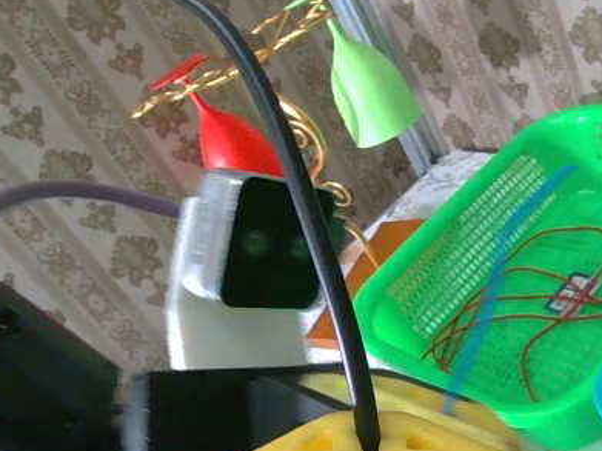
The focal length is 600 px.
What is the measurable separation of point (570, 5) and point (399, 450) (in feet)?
2.192

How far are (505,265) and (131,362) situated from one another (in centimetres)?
49.8

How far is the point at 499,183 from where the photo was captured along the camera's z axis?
640mm

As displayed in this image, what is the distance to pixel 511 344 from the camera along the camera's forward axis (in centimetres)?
55.5

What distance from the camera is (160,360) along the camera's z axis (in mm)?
838

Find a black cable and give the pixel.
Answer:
(288,154)

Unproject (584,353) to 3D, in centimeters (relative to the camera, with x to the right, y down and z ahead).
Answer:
(24.6, 11.1, 50.1)

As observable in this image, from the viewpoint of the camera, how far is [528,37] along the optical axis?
0.693 m

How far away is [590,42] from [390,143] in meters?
0.387

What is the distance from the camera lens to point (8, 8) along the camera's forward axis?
2.245ft

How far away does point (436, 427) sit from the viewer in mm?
83

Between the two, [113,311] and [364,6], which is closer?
[113,311]

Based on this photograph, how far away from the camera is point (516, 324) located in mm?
570

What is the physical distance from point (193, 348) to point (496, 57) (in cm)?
68.3

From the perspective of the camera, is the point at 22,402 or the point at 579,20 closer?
the point at 22,402

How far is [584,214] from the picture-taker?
25.19 inches

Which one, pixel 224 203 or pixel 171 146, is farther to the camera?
pixel 171 146

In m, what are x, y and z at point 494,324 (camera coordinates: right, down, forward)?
(0.194, 0.098, 0.585)
